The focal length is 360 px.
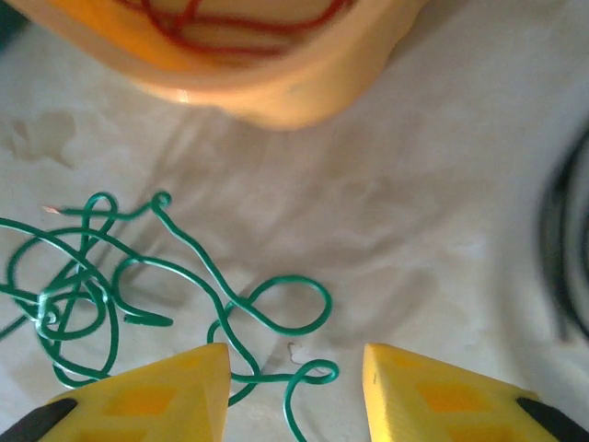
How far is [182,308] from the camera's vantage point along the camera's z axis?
153mm

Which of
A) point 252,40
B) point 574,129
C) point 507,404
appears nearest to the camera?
point 507,404

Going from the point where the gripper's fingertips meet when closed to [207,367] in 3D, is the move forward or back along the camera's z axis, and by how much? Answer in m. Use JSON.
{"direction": "back", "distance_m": 0.017}

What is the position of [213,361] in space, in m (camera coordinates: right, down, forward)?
(-0.018, 0.030, 0.079)

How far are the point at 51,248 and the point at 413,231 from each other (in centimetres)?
16.5

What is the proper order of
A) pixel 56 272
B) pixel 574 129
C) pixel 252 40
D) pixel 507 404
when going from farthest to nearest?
1. pixel 56 272
2. pixel 252 40
3. pixel 574 129
4. pixel 507 404

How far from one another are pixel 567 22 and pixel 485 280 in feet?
0.303

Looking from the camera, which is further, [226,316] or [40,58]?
[40,58]

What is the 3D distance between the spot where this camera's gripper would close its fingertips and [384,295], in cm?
5.2

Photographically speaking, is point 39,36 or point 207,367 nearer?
point 207,367

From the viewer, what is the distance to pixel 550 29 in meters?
0.124

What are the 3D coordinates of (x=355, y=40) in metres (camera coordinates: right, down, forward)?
(0.013, -0.039, 0.076)

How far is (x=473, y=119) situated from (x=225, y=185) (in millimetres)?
98

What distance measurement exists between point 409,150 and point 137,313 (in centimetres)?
13.2

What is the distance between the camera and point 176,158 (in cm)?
15.7

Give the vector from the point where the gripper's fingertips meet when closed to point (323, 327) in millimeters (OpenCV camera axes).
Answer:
(10, 4, 45)

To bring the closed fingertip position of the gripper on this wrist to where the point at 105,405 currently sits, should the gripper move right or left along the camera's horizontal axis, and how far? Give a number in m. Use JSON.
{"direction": "left", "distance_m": 0.034}

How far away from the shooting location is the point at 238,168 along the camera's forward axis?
0.150 metres

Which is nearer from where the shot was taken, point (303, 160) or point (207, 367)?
point (207, 367)

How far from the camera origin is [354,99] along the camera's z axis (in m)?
0.139

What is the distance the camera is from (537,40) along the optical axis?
4.90 inches

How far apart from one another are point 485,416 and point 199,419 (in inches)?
1.95

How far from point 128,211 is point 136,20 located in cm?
8.2

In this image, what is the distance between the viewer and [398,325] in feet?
0.431

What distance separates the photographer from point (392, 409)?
0.070 metres

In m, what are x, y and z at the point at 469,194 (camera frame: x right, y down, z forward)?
(0.062, -0.011, 0.128)

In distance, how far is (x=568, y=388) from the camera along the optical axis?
0.385 feet
